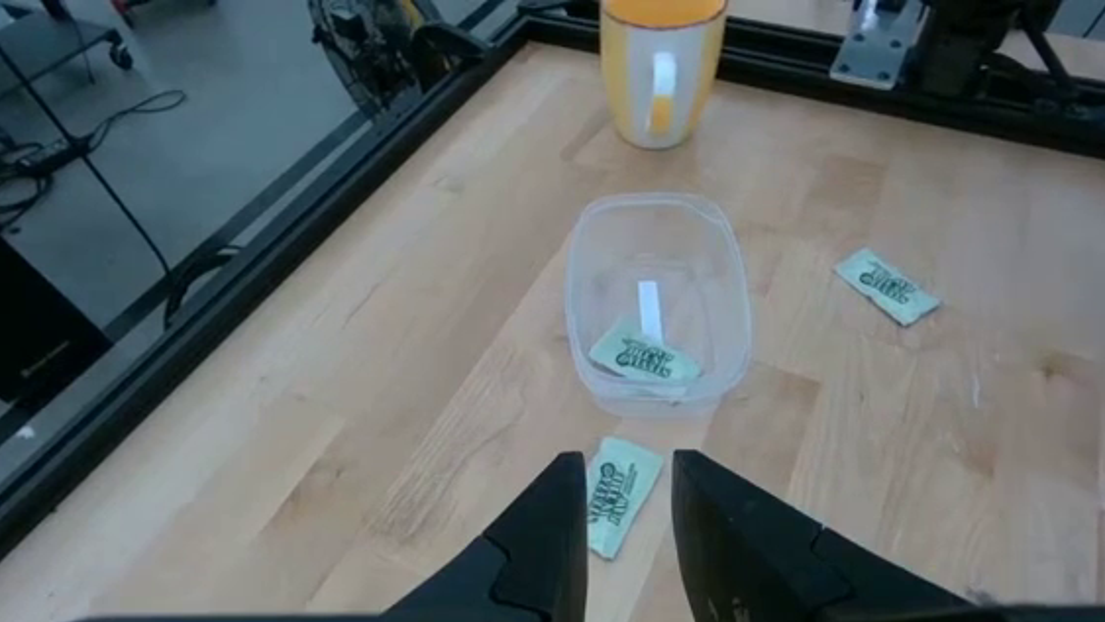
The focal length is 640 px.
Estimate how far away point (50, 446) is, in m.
0.34
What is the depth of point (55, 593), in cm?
30.8
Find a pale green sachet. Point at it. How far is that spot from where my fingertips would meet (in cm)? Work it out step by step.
Where the fingertips would meet: pixel (623, 470), depth: about 11.0 cm
Pale green sachet: pixel (870, 275), depth: about 40.4 cm
Forward = object depth - fingertip depth = 40.4 - 11.0 = 29.4 cm
Right of the fingertips: about 18.5 cm
Down from the fingertips: about -7.2 cm
Distance = sqrt(forward^2 + right^2 + down^2) = sqrt(29.4^2 + 18.5^2 + (-7.2)^2) = 35.5 cm
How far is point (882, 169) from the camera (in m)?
0.47
